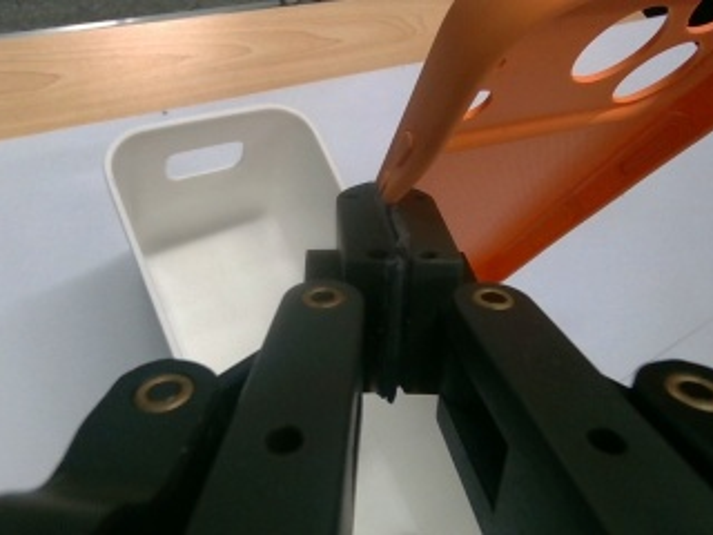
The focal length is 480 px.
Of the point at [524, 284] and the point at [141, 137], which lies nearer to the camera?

The point at [141, 137]

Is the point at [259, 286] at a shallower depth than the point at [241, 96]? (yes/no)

Yes

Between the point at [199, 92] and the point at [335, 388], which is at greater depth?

The point at [199, 92]

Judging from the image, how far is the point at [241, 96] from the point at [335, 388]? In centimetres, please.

32.6 centimeters

